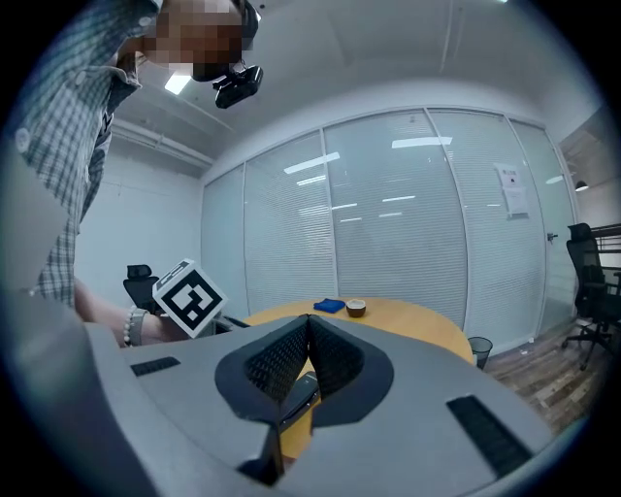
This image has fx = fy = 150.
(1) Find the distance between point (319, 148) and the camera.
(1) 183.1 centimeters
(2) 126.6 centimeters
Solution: 2
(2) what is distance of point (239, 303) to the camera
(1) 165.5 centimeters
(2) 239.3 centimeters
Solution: 1
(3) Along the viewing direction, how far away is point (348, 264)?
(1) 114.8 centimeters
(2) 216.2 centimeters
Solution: 1
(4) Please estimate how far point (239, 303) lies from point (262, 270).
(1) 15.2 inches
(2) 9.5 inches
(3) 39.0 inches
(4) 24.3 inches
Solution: 4
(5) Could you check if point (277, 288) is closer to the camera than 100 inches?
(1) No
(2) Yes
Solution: 2
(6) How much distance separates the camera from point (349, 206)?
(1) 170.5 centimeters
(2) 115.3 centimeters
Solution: 2
